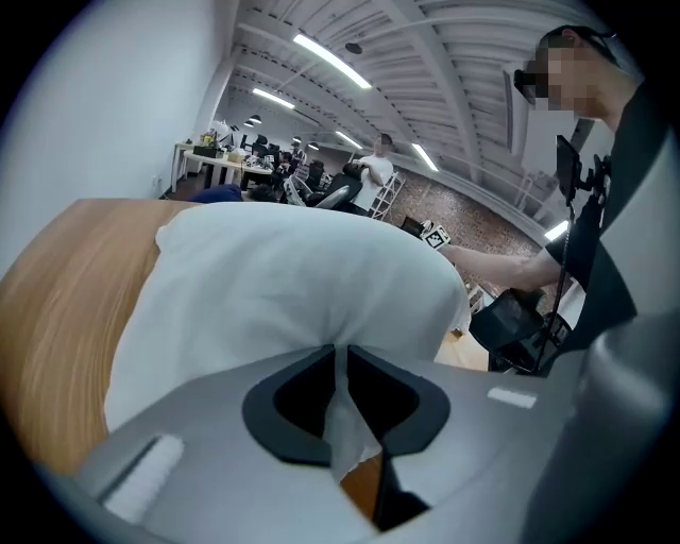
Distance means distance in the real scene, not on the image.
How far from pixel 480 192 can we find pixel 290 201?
4.828 m

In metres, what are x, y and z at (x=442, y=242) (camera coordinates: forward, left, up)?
(0.501, -0.364, 0.094)

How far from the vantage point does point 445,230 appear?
4112 mm

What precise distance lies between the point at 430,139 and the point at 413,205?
6.872ft

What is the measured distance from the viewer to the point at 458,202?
3801mm

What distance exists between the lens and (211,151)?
108.3 centimetres

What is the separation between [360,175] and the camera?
1612 mm

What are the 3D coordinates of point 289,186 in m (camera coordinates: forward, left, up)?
(1.501, 0.500, 0.853)

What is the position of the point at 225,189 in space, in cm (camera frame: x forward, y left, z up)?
(87.8, 75.1, 53.5)

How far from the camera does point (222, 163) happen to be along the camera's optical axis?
1.130 meters

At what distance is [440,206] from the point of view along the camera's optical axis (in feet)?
13.734

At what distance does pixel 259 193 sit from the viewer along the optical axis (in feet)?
3.403

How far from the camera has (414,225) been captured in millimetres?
3453

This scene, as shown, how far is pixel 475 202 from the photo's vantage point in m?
3.465

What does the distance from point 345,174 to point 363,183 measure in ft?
0.755

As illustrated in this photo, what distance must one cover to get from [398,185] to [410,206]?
0.938 meters
